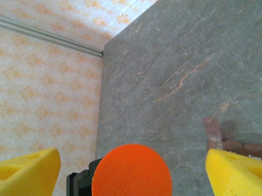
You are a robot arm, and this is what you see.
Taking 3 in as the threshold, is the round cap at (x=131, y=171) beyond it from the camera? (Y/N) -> Y
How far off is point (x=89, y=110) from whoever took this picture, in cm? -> 78.1 cm
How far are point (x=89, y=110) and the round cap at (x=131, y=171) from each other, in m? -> 0.710 m
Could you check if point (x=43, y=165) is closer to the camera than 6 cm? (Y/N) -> N
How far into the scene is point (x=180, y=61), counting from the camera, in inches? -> 15.1 in
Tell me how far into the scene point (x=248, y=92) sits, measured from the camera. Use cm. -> 25.8 cm
